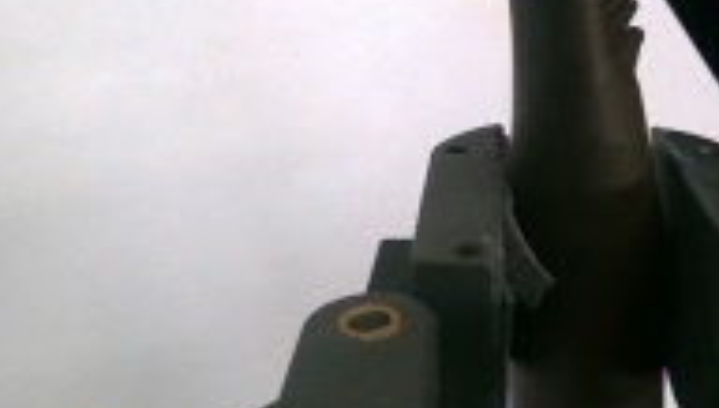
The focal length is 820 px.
the handle at (574, 226) z distance from camera: 9 centimetres.
the handle at (574, 226)–pixel (391, 54) distance: 18 centimetres.
pixel (526, 61) ↔ pixel (619, 84) distance: 1 centimetre.
pixel (391, 54) range from camera: 27 centimetres.
